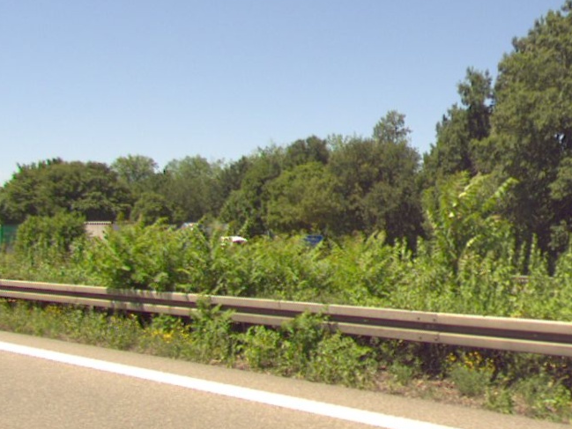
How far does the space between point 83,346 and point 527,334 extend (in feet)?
22.2

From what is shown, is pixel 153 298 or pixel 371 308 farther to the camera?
pixel 153 298

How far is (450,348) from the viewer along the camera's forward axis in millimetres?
9970

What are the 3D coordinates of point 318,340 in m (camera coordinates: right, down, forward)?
(0.39, 1.36, 9.96)

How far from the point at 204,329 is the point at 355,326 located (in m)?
2.72

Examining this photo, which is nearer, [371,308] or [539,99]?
[371,308]

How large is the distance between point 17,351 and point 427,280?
18.0 feet

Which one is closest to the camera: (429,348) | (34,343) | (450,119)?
(429,348)

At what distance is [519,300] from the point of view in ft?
29.5

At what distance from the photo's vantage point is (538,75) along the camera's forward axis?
53947mm

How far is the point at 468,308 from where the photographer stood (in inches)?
331

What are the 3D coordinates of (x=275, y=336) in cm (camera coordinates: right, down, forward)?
(-9, 140, 1067)

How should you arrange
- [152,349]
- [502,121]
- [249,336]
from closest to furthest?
1. [249,336]
2. [152,349]
3. [502,121]

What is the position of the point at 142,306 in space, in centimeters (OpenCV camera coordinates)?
(-194, 127, 1319)

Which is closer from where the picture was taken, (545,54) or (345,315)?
(345,315)

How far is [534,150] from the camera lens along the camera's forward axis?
179 feet

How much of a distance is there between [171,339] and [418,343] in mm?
3719

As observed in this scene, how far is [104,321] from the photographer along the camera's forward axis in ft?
44.8

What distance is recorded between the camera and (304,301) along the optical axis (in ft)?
33.3

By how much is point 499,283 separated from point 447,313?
139cm

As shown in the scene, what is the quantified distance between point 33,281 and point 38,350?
4.54 m

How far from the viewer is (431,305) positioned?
9144 millimetres

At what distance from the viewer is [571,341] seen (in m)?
7.22
